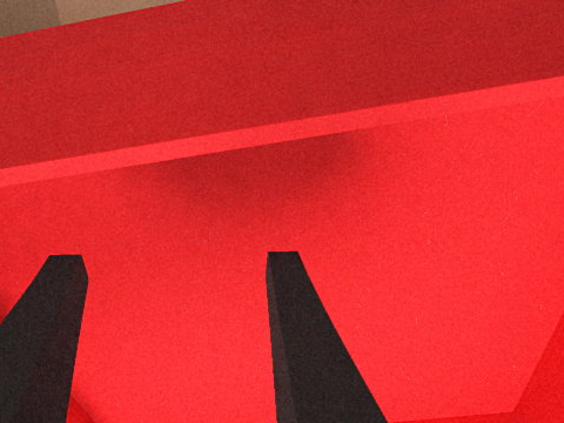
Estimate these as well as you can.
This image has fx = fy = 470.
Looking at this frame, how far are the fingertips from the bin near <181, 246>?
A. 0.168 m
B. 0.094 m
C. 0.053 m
B
